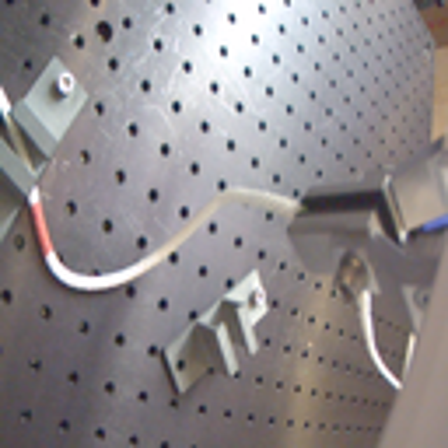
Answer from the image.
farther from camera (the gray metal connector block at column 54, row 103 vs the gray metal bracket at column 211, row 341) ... gray metal bracket
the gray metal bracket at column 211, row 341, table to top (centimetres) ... 2.9
